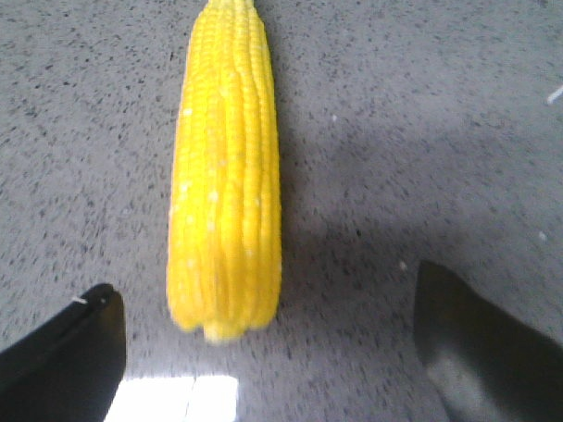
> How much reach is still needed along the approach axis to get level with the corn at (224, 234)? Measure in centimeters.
Roughly 7.3 cm
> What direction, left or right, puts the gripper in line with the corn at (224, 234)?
Left
